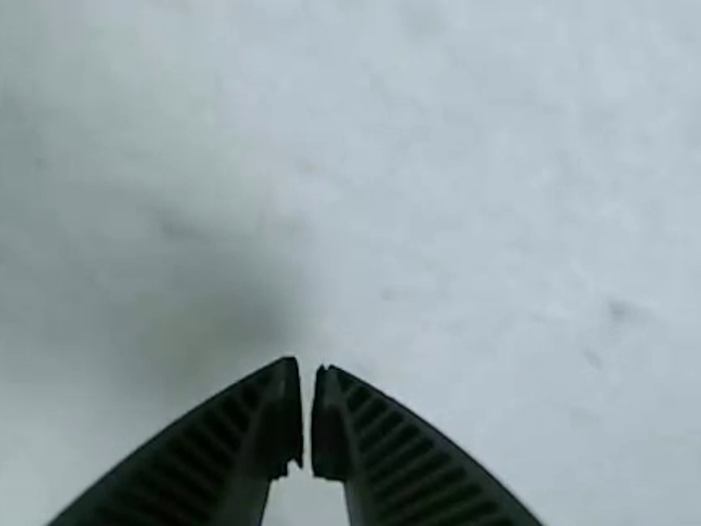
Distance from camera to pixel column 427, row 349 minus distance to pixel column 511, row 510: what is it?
4.8 centimeters

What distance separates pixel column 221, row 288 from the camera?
13.6 centimeters

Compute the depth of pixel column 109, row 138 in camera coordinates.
12.5 centimeters

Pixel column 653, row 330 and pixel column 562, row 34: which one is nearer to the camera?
pixel column 562, row 34

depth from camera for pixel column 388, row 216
12.9 centimeters

